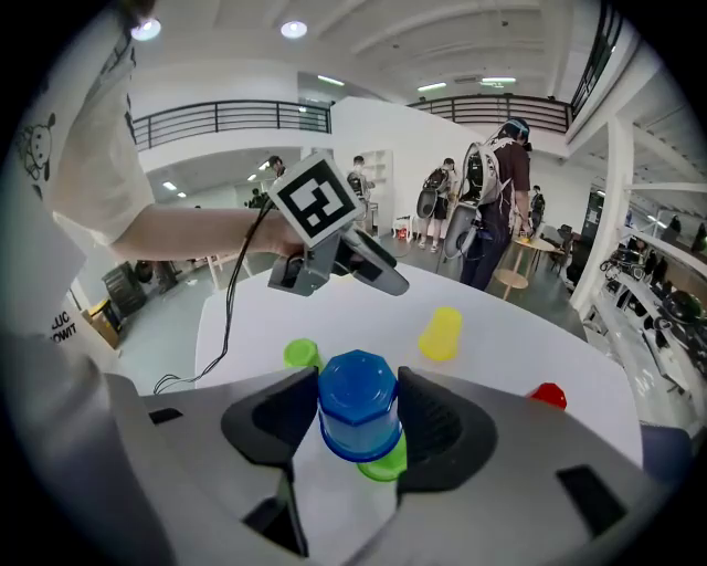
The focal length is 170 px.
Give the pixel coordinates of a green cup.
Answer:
(390, 458)

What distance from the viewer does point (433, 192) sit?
2307 millimetres

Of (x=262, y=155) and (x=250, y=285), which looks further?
(x=262, y=155)

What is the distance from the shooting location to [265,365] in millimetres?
267

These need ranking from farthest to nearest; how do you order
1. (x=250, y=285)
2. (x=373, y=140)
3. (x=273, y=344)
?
(x=373, y=140) > (x=250, y=285) > (x=273, y=344)

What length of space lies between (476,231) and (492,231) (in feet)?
0.353

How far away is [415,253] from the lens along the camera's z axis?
2.784 meters

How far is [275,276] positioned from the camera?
0.639 feet

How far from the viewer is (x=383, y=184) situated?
332.0 cm

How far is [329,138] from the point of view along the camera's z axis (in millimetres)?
3802

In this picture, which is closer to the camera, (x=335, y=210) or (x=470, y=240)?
(x=335, y=210)

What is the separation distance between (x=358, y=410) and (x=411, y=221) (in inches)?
140.25

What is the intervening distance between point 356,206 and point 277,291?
437mm

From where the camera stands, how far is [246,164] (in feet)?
10.503

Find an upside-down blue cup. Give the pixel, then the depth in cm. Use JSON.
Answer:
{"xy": [357, 402], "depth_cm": 8.1}

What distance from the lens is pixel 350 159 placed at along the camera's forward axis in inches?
144.27

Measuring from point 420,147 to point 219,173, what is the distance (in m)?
4.590

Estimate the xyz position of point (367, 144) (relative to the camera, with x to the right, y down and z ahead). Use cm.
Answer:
(20.2, -326.3, 321.4)

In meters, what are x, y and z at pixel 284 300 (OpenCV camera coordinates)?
(-0.208, 0.043, 0.446)
